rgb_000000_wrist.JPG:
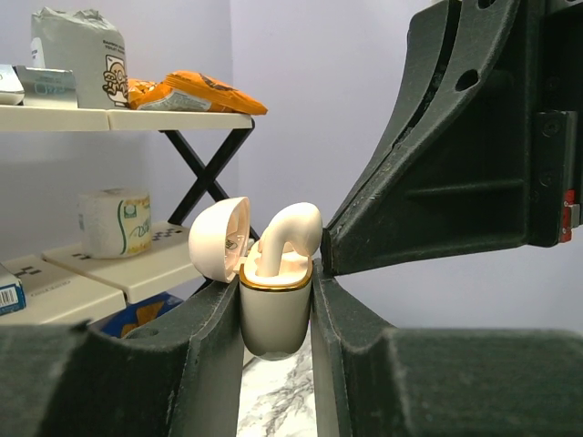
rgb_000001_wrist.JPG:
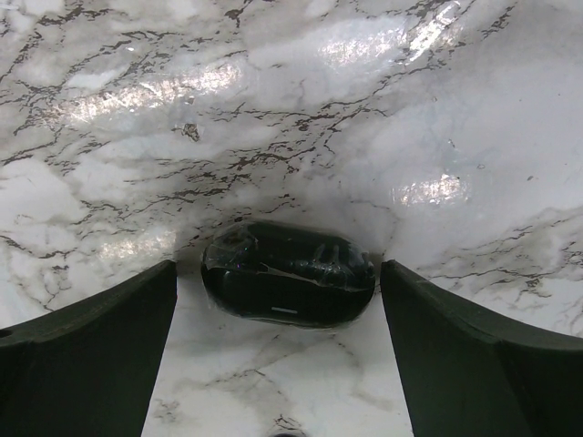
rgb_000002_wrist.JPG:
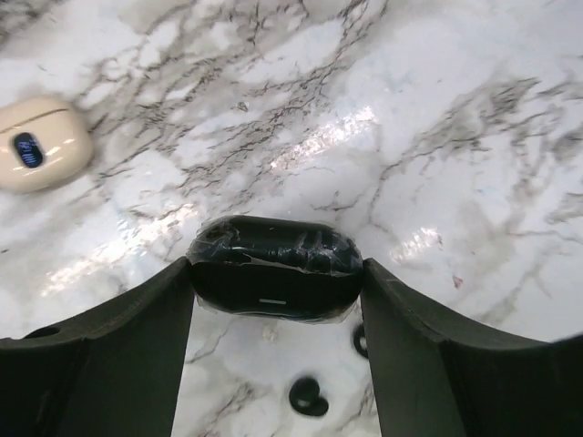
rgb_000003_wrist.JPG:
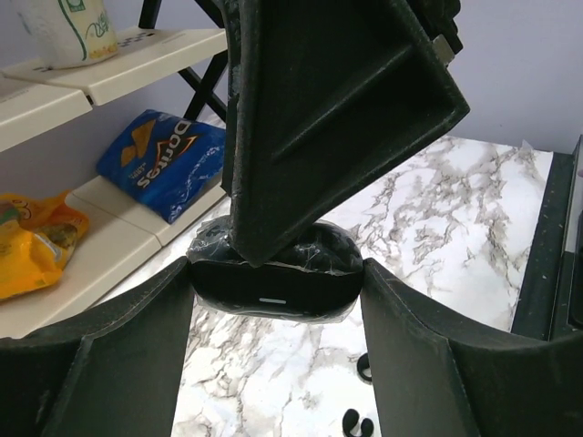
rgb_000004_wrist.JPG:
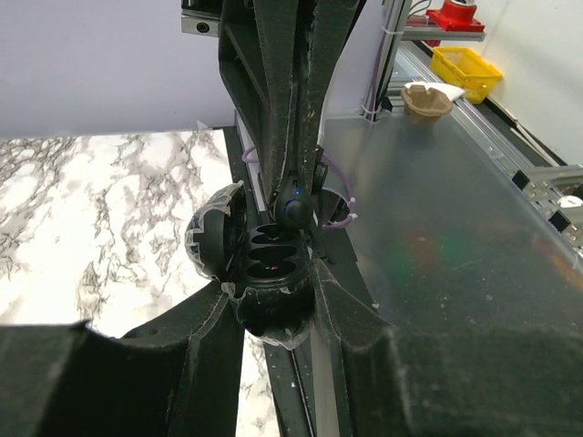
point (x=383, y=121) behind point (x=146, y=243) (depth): 0.289 metres
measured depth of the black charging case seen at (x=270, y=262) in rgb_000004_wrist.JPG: 0.130 metres
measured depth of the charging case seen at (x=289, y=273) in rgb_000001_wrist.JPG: 0.131 metres
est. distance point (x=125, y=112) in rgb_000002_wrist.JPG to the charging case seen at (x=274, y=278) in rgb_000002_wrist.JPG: 0.155 metres
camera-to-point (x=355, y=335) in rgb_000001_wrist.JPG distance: 0.166 metres
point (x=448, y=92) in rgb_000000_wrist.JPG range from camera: 0.129 metres
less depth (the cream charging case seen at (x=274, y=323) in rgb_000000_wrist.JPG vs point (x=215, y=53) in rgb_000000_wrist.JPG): the cream charging case seen at (x=274, y=323) in rgb_000000_wrist.JPG
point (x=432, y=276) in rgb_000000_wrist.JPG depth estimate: 0.736 metres
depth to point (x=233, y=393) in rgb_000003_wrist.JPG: 0.343 metres
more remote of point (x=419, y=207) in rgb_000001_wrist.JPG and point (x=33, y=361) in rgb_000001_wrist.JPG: point (x=419, y=207) in rgb_000001_wrist.JPG
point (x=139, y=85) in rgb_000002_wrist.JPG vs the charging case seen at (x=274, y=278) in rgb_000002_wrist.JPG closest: the charging case seen at (x=274, y=278) in rgb_000002_wrist.JPG
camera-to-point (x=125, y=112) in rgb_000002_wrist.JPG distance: 0.214 metres
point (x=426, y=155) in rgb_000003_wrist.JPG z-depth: 0.619 metres
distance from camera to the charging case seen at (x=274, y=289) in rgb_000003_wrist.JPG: 0.129 metres
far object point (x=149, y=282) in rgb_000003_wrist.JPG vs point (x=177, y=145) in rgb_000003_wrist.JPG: point (x=177, y=145) in rgb_000003_wrist.JPG
